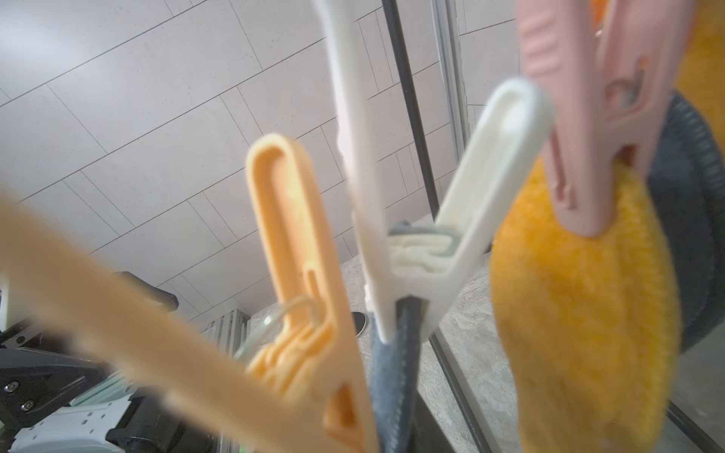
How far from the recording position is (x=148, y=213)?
0.568 m

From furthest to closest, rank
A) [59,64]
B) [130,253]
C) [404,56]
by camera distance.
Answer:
1. [130,253]
2. [59,64]
3. [404,56]

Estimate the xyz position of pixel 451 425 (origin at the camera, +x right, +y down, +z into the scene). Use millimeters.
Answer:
(134, 229, 336)

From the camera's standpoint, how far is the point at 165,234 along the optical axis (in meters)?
0.596

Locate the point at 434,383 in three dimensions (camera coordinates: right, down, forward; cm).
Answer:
(12.6, 20.2, 38.3)

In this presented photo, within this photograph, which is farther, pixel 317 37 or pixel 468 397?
pixel 317 37

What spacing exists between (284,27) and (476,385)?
2.221 feet

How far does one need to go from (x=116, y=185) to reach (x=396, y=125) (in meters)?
0.635

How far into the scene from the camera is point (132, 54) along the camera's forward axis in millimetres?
455

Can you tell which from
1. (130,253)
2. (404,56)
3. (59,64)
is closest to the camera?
(404,56)

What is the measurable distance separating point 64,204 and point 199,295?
0.318 m

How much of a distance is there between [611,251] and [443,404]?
1.140ft

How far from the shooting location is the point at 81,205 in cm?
52.7

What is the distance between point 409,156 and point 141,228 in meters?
0.669

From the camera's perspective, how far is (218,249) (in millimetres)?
647

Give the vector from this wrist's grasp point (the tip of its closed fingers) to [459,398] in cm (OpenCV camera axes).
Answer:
(15.0, 15.4, 25.6)

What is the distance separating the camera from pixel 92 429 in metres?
0.355

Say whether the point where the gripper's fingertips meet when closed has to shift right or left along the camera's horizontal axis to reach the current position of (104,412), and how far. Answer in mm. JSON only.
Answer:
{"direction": "left", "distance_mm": 367}

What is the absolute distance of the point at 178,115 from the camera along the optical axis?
51.1 centimetres

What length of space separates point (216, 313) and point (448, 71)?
837 mm

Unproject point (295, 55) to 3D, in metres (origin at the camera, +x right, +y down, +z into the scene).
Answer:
(-0.116, -0.356, 0.524)

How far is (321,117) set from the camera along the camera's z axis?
0.586 m

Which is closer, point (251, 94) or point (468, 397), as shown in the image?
point (468, 397)

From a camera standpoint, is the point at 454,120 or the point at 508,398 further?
the point at 454,120

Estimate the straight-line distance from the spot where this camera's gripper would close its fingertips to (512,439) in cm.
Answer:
33.1

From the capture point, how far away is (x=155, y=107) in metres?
0.495

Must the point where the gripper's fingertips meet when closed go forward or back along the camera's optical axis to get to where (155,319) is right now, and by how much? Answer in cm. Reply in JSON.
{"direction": "back", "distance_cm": 5.9}
